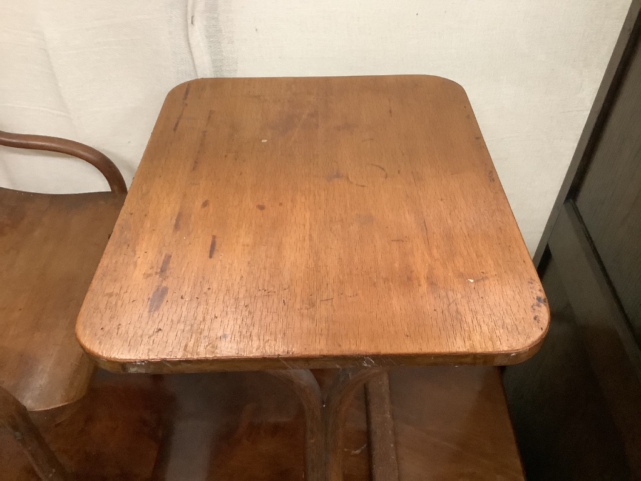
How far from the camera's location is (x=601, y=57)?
1.03 metres

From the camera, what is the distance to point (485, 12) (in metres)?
0.97

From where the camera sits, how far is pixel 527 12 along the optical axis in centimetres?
97

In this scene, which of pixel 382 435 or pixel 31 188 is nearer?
pixel 382 435

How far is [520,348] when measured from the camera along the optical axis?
1.62ft

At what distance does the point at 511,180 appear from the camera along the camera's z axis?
126cm

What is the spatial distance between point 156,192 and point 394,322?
39 cm

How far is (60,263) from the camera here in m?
0.94

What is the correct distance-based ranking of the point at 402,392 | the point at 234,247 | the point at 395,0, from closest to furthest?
the point at 234,247, the point at 395,0, the point at 402,392

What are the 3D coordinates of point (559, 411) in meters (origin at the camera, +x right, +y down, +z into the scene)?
(0.56, 0.40, 1.12)

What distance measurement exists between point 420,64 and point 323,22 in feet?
0.76

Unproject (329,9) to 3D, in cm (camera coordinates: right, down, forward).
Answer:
(2, -47, 96)

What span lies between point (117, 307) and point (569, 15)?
1011 millimetres

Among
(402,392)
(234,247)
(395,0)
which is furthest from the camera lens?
(402,392)

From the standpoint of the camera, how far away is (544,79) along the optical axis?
3.51ft

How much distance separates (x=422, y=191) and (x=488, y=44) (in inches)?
20.7

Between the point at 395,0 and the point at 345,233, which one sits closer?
the point at 345,233

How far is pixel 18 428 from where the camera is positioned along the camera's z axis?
2.35 ft

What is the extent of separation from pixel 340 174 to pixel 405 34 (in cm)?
46

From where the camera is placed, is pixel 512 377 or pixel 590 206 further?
pixel 512 377

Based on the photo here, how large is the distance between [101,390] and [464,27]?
48.7 inches

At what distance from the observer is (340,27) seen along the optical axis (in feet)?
3.23

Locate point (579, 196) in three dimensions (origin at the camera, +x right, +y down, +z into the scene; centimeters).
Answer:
(63, -11, 116)
